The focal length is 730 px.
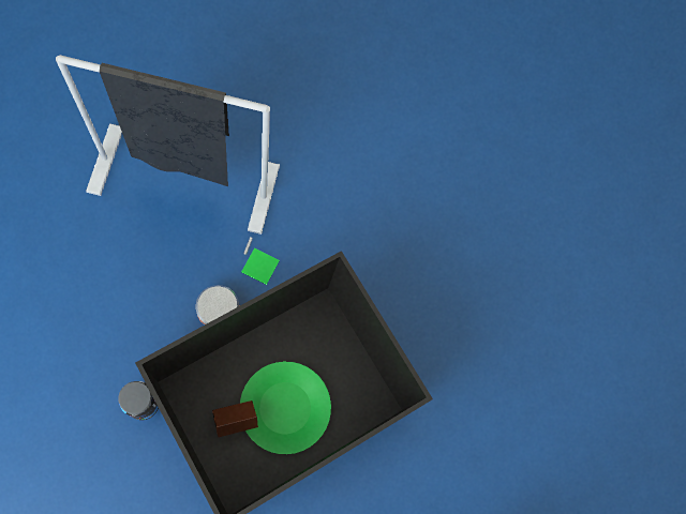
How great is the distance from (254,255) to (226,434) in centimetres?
36.6

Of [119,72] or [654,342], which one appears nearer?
[119,72]

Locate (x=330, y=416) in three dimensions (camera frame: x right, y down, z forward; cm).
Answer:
(-2.4, 30.9, 142.5)

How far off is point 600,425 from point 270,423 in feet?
2.160

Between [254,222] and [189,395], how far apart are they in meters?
0.375

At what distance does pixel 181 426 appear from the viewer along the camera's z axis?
1.386 meters

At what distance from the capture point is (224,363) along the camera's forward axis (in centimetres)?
143.1

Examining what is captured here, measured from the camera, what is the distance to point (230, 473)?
4.499 ft

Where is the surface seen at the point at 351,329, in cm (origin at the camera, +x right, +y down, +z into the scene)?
(1.6, 14.6, 148.1)

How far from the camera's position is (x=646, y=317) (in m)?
1.565

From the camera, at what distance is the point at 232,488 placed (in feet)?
4.474

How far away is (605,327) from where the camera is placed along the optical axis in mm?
1548

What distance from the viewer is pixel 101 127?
155.2cm

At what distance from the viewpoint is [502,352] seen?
150.6 cm

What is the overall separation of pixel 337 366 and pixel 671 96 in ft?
3.333

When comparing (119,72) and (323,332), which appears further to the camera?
(323,332)
